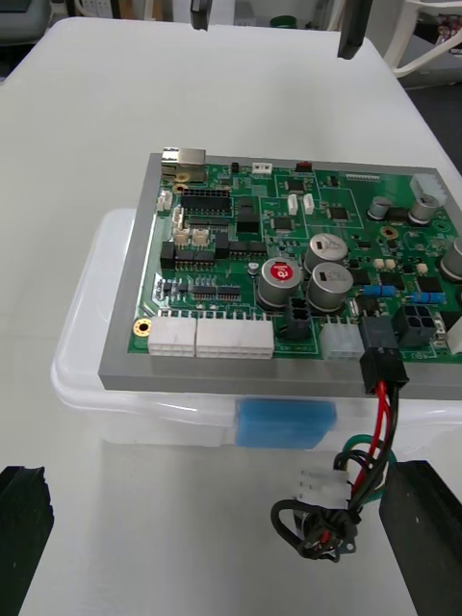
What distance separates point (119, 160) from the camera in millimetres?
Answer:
Approx. 510 mm.
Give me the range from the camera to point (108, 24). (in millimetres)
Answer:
Approx. 836 mm.
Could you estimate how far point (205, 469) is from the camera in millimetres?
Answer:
Approx. 279 mm.
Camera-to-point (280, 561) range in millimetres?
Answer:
Approx. 244 mm.
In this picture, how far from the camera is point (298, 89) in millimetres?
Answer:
Approx. 672 mm.
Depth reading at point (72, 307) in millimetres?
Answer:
Approx. 225 mm.
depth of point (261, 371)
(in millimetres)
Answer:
Approx. 155 mm.
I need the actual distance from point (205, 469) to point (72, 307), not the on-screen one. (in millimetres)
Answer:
Approx. 152 mm.
